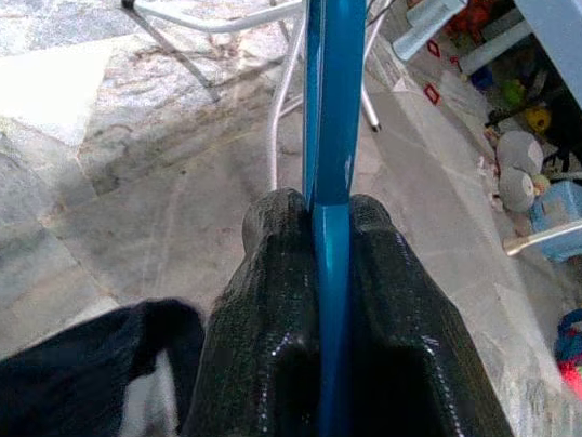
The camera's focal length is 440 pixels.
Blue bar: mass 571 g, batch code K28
Input: How far does pixel (127, 210) sit from the blue bar @ (332, 114)? (in m)
Output: roughly 0.875 m
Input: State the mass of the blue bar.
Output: 571 g
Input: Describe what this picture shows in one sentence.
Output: A black gripper holds a shiny blue bar above a grey tiled floor, with white metal legs at the top, dark cloth at the lower left and toys and clutter on the right.
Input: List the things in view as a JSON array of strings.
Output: ["shiny blue bar", "black gripper fingers", "white metal tube legs", "grey tiled floor", "dark cloth", "grey stuffed toy", "light blue container", "yellow toy"]
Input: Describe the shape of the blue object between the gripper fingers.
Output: It is long, narrow and straight, like a flat bar.
